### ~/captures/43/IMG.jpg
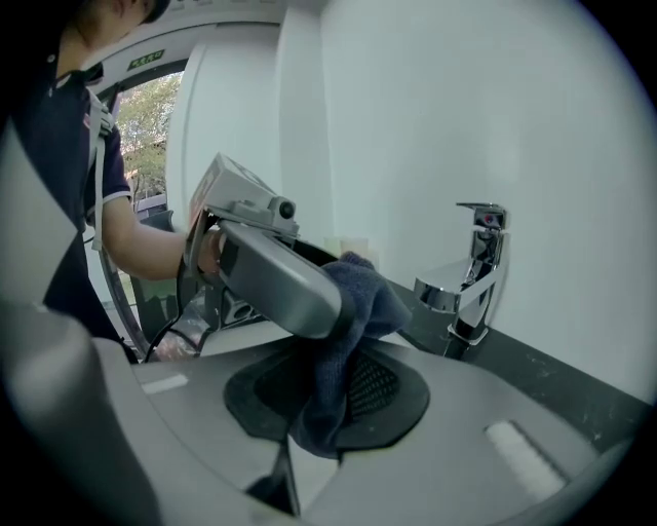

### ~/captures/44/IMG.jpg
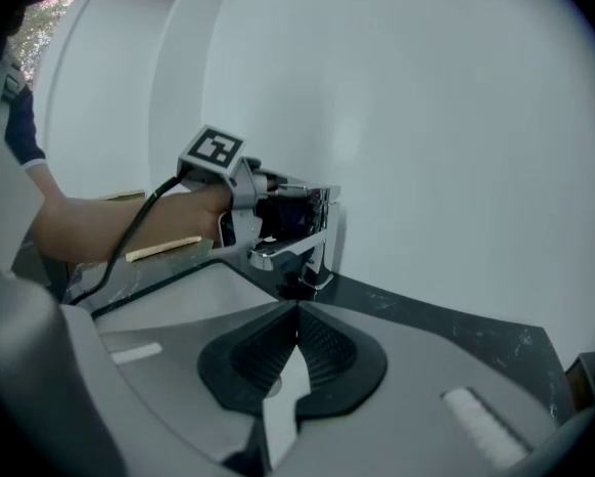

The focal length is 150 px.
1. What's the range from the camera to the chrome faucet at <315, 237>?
20.4 centimetres
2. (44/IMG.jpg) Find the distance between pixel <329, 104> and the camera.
22.0 centimetres
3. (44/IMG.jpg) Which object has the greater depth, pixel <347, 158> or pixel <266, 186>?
pixel <347, 158>
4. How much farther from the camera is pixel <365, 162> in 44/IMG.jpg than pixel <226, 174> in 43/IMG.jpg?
13.3 centimetres
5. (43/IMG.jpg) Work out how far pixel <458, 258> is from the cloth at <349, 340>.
25.5 centimetres
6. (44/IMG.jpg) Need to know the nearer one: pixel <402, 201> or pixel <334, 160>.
pixel <402, 201>
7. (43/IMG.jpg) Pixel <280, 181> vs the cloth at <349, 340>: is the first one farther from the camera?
yes
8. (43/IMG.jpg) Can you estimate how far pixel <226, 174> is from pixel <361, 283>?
12.1 centimetres
